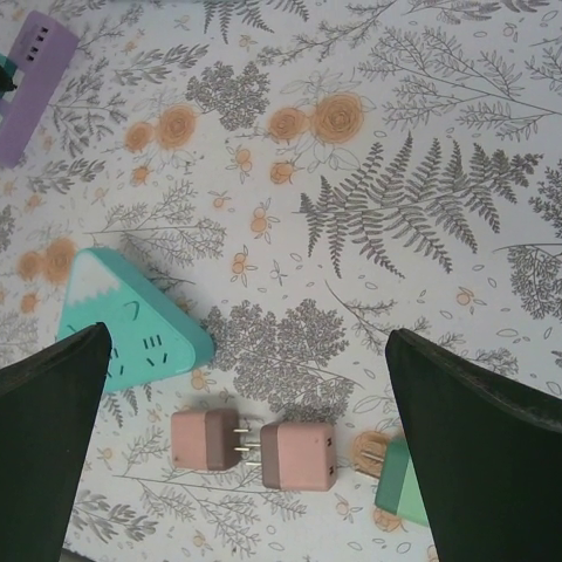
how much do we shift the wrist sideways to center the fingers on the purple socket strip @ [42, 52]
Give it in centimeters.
21.0 cm left, more or less.
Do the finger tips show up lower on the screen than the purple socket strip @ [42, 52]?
Yes.
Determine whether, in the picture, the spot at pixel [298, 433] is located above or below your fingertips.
The spot at pixel [298, 433] appears below the fingertips in the picture.
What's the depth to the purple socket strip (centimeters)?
Roughly 45.9 cm from the viewpoint.
